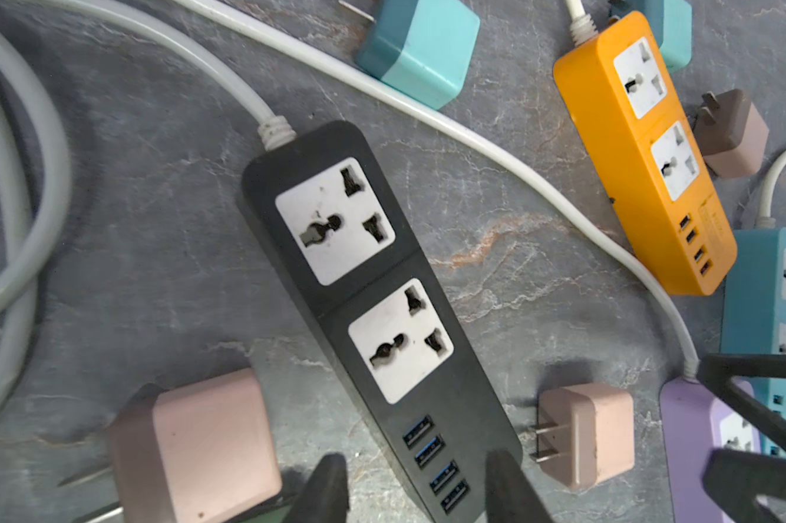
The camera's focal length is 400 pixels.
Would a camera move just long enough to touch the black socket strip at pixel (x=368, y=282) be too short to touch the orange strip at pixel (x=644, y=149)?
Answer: yes
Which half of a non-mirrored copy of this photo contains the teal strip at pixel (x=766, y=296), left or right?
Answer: right
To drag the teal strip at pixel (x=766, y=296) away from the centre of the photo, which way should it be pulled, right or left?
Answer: right
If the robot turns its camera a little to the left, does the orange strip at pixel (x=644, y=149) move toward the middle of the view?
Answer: no
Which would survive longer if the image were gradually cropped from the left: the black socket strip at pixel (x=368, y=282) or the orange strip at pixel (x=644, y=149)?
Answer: the orange strip
